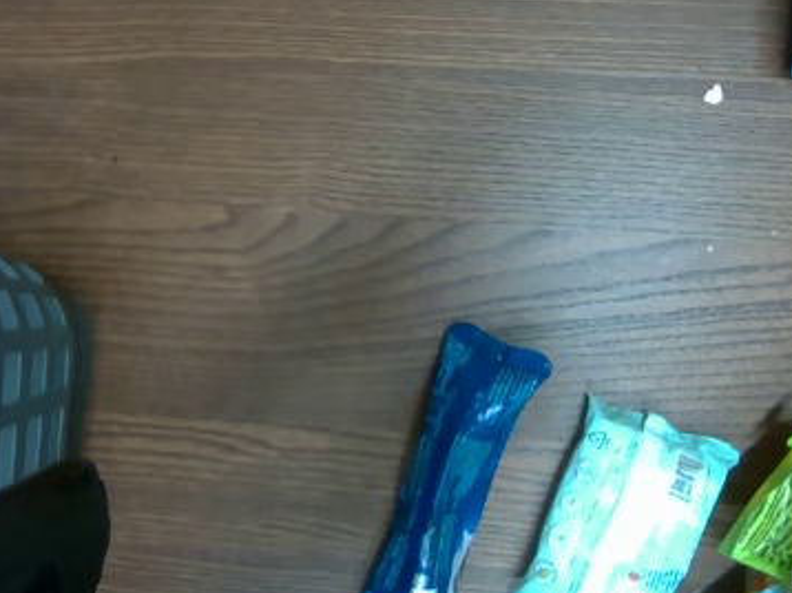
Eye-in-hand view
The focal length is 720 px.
Could you estimate how far the teal packet near 644,474 is from the fingertips of the gripper? The distance separating the teal packet near 644,474 from the fingertips is 30.4 centimeters.
How far is the long blue packet near 494,375 displaced sideways from the gripper fingers? The lateral move that lines the hand up with the long blue packet near 494,375 is 1.0 centimeters to the right.
How far does the hand have to reach forward to get level with the long blue packet near 494,375? The approach depth from the fingertips to the long blue packet near 494,375 is about 23.8 centimeters.
